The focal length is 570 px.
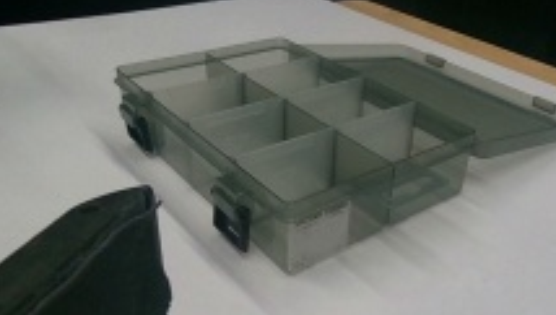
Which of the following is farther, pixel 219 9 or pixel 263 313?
pixel 219 9

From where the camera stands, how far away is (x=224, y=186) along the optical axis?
27.4 cm

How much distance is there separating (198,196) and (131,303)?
0.811 feet

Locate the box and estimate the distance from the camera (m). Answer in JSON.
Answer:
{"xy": [326, 139], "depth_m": 0.306}

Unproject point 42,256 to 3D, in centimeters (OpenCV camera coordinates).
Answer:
(-2.8, 1.2, 7.2)

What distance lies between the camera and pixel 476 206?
31.4 centimetres

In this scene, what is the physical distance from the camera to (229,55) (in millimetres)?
423

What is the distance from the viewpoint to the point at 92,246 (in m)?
0.075

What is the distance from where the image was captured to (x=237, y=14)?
65.5 cm

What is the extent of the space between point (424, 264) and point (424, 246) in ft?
0.048

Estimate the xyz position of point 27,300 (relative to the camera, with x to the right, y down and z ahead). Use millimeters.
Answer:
(-26, 15, 64)

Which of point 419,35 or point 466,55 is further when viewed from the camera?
point 419,35

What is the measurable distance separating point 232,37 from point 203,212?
30.5cm

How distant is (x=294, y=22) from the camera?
0.634 metres

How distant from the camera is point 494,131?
0.379 m

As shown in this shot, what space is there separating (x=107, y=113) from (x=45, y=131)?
4.3 centimetres

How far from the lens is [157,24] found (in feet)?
2.015

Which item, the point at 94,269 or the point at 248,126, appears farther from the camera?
the point at 248,126
